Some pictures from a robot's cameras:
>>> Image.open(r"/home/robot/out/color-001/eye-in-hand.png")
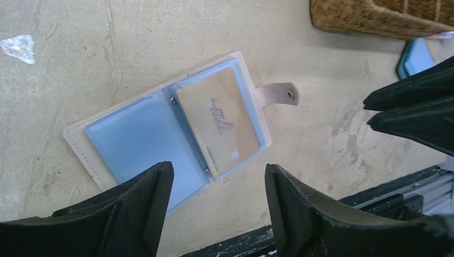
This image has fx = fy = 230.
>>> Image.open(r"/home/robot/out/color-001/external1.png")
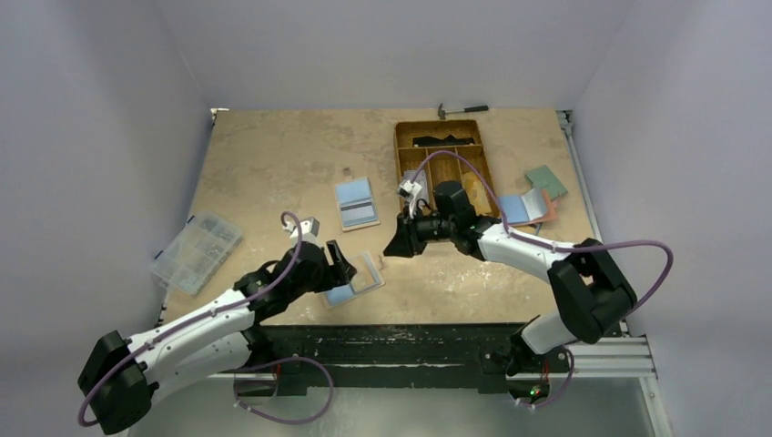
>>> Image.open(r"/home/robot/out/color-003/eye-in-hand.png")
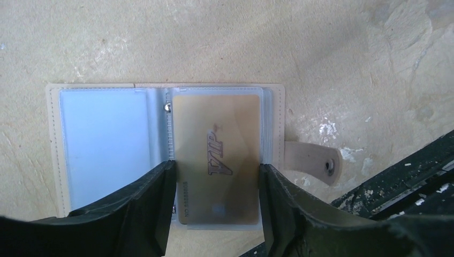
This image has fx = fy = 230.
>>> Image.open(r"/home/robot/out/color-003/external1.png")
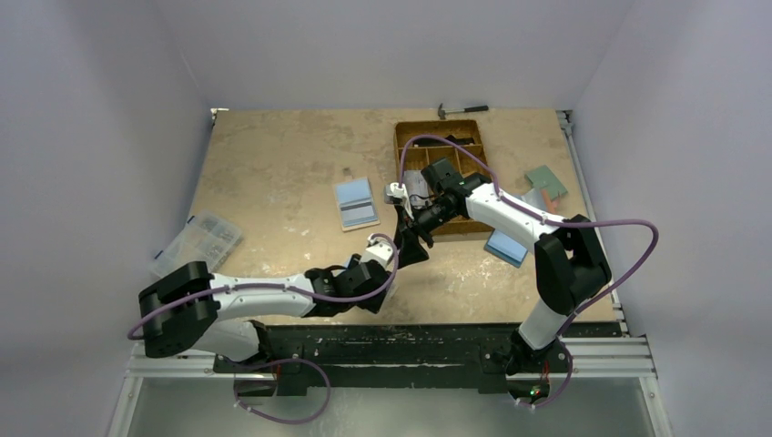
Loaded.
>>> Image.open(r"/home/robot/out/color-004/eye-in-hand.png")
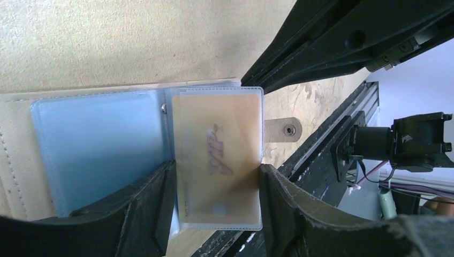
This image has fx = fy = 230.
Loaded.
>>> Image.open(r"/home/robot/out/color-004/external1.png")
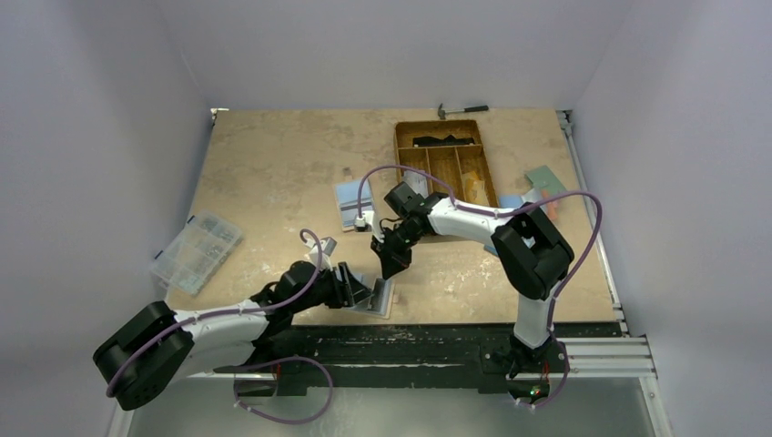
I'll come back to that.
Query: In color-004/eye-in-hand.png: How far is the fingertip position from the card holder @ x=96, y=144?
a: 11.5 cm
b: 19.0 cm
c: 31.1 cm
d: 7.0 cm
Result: d
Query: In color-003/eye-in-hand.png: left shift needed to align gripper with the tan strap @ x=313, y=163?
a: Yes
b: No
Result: b
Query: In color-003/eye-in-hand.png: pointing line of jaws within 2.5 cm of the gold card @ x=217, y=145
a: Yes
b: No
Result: a
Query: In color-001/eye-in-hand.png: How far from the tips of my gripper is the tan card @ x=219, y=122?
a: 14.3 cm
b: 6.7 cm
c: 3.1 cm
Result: b
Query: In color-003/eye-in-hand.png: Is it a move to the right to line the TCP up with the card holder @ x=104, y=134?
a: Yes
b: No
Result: b
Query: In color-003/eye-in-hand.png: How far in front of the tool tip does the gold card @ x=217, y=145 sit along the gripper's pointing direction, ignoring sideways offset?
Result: 0.9 cm
